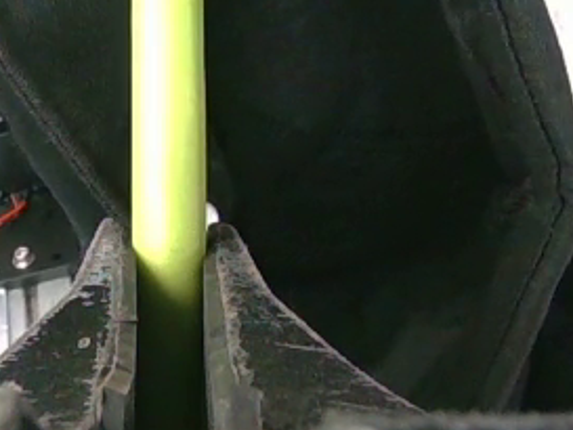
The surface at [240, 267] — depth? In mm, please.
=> 119
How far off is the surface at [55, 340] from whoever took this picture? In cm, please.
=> 9.0
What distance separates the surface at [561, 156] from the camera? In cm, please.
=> 16.0
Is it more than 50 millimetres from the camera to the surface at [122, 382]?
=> yes
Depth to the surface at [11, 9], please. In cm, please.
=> 13.2
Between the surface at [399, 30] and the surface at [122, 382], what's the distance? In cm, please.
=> 10.4
